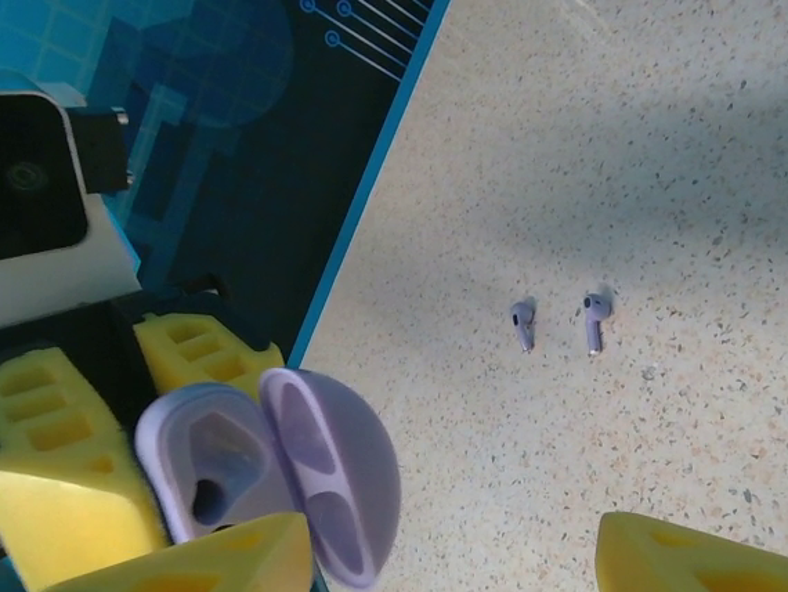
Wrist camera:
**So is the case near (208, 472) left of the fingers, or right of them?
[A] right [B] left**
B

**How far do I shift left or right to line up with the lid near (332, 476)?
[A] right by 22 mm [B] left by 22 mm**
B

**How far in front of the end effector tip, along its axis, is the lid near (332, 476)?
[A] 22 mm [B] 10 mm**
B

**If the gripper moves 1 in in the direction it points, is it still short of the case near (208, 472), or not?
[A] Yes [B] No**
B

